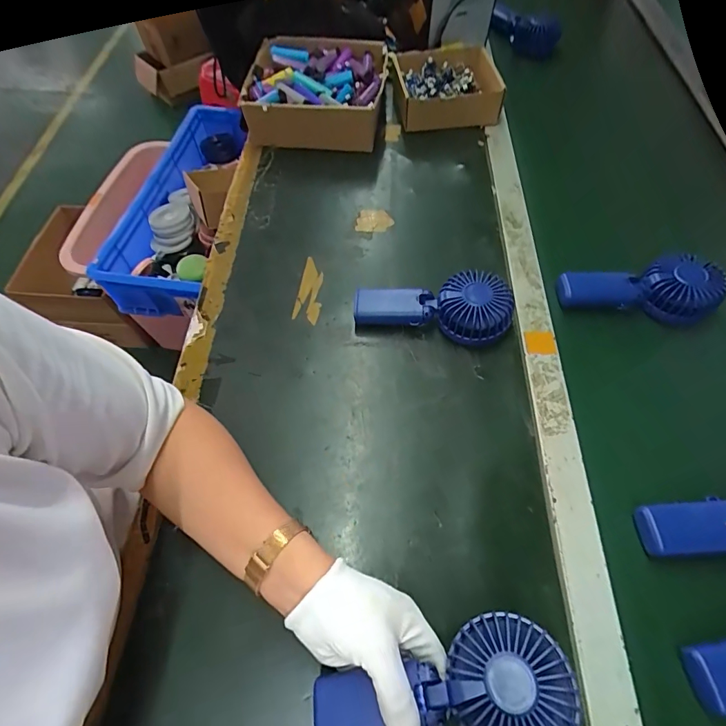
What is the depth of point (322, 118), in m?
0.64
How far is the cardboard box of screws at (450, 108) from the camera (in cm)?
70.8
